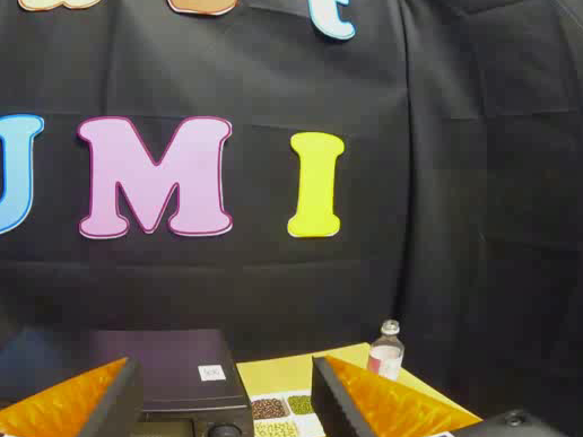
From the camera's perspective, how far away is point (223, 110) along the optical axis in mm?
877

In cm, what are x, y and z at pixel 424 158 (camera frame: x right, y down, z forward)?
(43.3, -21.4, 112.8)

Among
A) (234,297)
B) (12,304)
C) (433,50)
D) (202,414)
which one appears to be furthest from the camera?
(433,50)

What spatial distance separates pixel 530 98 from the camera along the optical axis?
83.5 cm

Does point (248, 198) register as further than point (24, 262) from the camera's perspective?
Yes

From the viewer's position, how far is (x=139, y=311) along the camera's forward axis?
80.2cm

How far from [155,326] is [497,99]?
3.900ft

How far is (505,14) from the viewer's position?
82.7 centimetres

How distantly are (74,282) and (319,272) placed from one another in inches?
25.19

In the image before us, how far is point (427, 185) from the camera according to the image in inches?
44.16

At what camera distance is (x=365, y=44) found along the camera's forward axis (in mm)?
1093

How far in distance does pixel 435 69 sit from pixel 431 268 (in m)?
0.745

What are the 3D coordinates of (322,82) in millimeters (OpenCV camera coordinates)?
(103, -448, 1013)

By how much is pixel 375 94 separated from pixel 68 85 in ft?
2.928

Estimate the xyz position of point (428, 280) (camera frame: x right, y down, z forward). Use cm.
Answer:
(44.1, 22.3, 110.7)

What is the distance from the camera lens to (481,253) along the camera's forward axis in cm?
99.8

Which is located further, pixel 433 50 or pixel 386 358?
pixel 433 50

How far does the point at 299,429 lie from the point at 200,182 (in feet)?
2.121

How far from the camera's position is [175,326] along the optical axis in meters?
0.844

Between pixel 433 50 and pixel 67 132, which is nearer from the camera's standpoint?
pixel 67 132

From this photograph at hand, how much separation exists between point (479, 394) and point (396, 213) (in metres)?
0.727

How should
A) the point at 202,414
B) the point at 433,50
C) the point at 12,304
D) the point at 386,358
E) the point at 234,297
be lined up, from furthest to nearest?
the point at 433,50 → the point at 234,297 → the point at 12,304 → the point at 386,358 → the point at 202,414

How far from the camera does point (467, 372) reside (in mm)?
982
